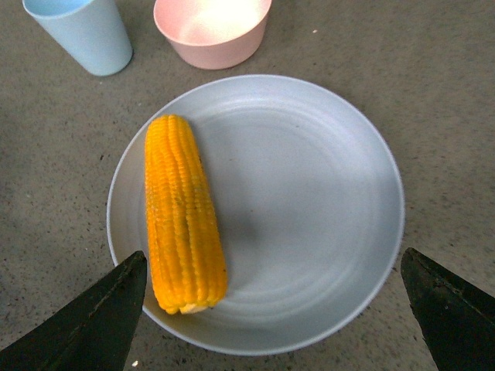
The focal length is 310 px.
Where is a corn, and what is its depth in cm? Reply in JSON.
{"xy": [188, 270], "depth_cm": 19.5}
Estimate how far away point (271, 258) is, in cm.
23.3
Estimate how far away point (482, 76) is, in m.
0.289
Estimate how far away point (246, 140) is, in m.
0.277
